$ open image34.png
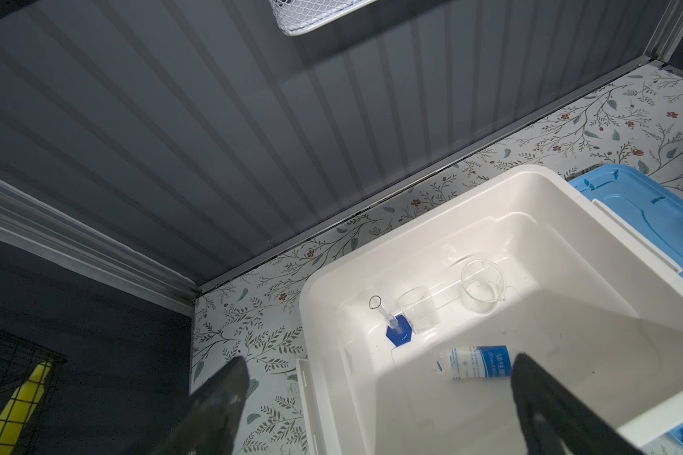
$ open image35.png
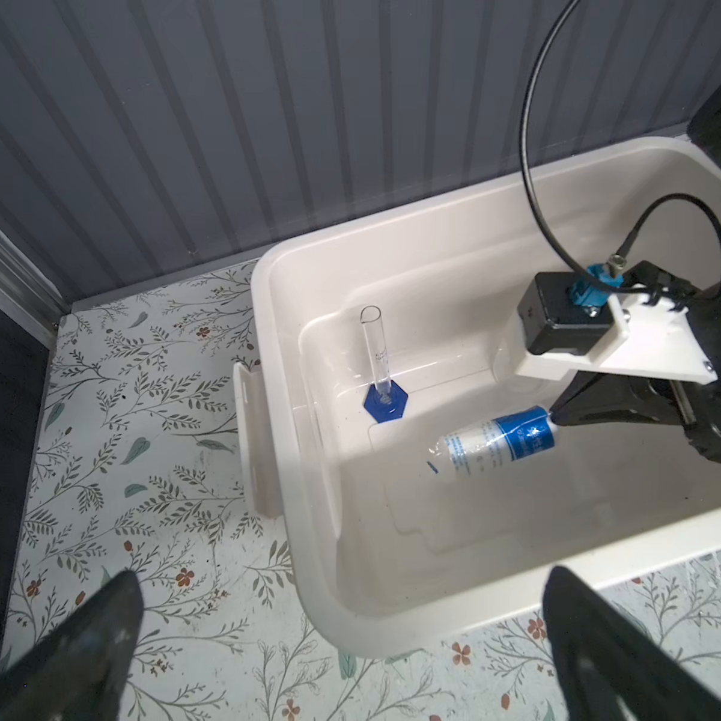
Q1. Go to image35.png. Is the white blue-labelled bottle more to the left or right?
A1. right

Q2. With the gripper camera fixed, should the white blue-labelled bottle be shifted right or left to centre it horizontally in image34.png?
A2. left

